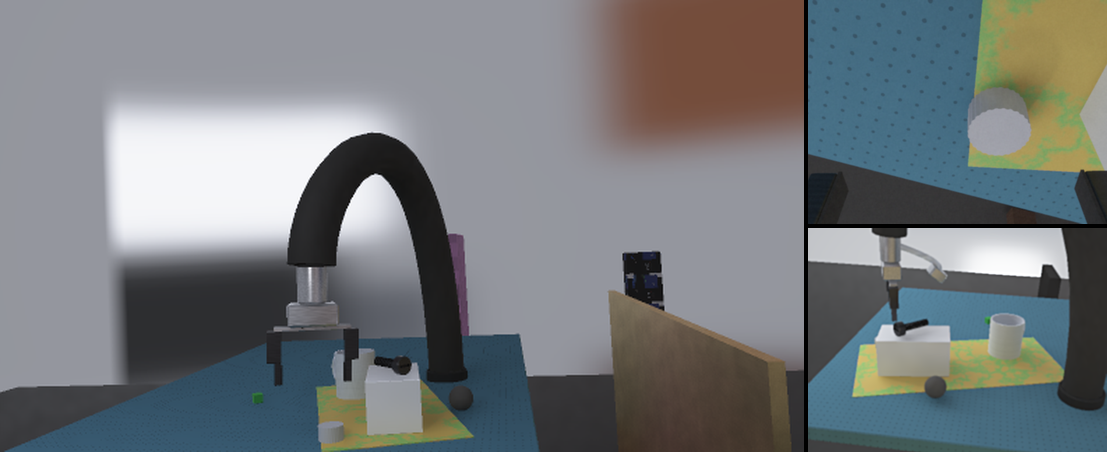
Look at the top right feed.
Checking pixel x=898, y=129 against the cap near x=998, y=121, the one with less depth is the cap near x=998, y=121.
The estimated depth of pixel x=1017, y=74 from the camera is 7.5 inches.
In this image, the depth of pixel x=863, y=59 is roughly 7.5 inches.
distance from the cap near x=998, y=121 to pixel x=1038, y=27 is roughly 2.3 inches
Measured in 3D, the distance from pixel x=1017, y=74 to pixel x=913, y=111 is 3.0 inches.
